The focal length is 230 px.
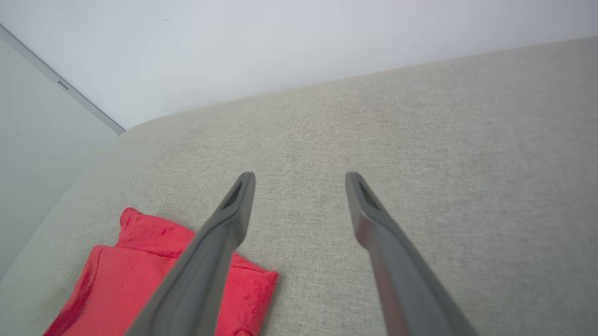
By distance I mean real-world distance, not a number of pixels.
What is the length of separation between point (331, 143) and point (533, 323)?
0.215m

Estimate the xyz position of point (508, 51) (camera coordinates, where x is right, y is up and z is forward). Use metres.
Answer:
(0.272, 0.147, 0.280)

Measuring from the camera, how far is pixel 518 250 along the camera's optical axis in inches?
5.81

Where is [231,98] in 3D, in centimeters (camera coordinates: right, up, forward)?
(-19.6, 19.9, 67.5)

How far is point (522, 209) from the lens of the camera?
16.1cm

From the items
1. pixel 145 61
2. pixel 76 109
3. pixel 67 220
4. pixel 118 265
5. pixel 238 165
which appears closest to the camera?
pixel 118 265

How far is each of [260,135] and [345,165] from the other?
0.486 feet

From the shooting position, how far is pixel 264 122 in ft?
1.182

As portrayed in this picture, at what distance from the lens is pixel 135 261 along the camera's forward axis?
0.229 metres

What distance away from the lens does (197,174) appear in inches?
12.95

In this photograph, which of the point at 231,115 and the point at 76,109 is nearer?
the point at 231,115

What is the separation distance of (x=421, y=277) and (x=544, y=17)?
55.9 cm

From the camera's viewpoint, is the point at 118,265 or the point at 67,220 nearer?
the point at 118,265

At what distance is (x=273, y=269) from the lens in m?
0.200

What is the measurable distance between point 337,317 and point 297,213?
0.309 ft

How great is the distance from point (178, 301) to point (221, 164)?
0.922 ft

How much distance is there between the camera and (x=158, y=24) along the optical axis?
549mm

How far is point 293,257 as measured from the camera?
0.656ft

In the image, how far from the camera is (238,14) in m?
0.485

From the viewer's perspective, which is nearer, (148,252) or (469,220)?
(469,220)

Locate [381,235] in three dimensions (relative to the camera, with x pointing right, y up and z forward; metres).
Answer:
(0.027, -0.023, 0.073)

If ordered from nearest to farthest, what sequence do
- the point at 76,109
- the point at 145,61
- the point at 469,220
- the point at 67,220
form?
the point at 469,220
the point at 67,220
the point at 145,61
the point at 76,109

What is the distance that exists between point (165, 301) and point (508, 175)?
24.1 centimetres
